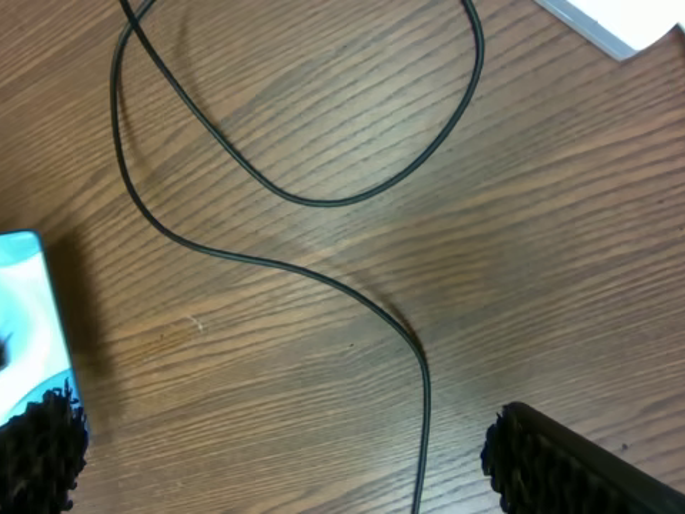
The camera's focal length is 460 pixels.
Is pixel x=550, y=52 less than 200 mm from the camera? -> no
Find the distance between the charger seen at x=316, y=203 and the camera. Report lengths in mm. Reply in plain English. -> The distance from the camera to the charger seen at x=316, y=203 is 316 mm.
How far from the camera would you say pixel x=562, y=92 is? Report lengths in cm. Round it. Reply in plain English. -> Pixel x=562, y=92 has a depth from the camera of 29 cm.
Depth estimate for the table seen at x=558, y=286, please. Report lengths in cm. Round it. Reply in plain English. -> The estimated depth of the table seen at x=558, y=286 from the camera is 30 cm.
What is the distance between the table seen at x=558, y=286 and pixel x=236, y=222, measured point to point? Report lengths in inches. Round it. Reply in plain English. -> The vector from the table seen at x=558, y=286 to pixel x=236, y=222 has a length of 9 in.
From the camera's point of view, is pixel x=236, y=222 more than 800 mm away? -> no
